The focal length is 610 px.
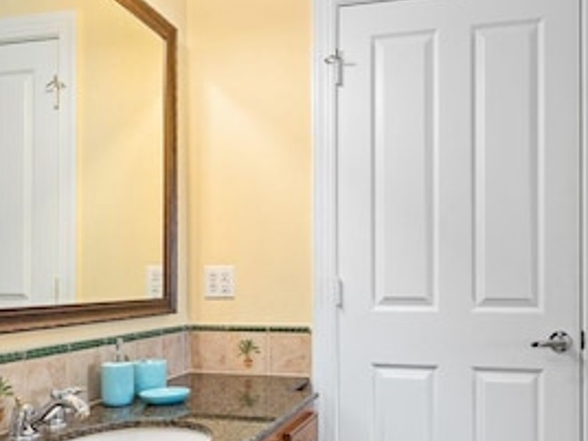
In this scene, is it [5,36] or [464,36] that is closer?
[5,36]

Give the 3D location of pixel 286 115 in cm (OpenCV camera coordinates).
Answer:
(-2, -35, 216)

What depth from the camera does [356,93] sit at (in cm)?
209

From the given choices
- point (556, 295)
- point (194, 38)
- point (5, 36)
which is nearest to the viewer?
point (5, 36)

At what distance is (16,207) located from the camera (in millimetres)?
1481

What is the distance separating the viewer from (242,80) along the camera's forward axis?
2231mm

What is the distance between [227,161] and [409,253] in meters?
0.73

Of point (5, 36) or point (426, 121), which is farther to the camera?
point (426, 121)

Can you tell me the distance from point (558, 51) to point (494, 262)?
676mm

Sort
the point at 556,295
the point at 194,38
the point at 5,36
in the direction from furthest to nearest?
the point at 194,38, the point at 556,295, the point at 5,36

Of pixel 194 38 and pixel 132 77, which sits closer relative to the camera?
pixel 132 77

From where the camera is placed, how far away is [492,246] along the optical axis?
6.24ft

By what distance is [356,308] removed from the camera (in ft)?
6.62

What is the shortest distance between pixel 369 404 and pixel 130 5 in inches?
57.4

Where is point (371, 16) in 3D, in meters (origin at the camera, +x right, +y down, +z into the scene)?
(0.27, -0.67, 2.11)

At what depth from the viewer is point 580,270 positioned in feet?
5.93

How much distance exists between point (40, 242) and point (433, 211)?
3.83ft

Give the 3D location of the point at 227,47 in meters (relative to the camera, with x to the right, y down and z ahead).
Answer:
(-0.23, -0.60, 2.26)

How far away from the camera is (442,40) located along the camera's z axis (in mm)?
2020

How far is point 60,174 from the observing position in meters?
1.62

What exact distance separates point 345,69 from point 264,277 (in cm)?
76

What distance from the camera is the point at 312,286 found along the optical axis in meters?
2.07

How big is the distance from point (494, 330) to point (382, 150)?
693 mm
